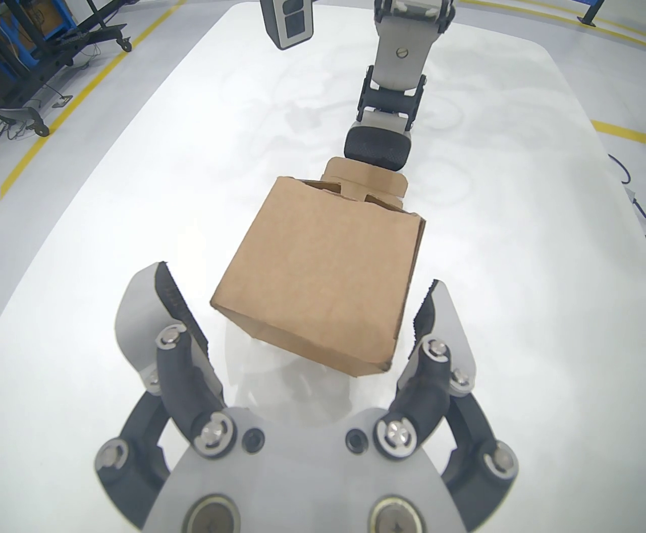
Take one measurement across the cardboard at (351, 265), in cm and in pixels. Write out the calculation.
Actual size ≈ 8.1 cm
Edge pixels: (251, 226), (408, 287)
Size in pixels = √((408 − 251)² + (287 − 226)²) = 168 px
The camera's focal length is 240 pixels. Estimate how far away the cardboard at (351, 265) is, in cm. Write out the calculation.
Depth = focal length × actual size ÷ size in pixels = 240 × 8.1 ÷ 168 = 11.6 cm
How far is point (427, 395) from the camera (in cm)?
7.0
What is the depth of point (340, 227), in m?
0.12
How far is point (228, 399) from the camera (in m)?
0.16
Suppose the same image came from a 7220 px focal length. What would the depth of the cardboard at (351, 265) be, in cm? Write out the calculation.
Depth = focal length × actual size ÷ size in pixels = 7220 × 8.1 ÷ 168 = 348.1 cm
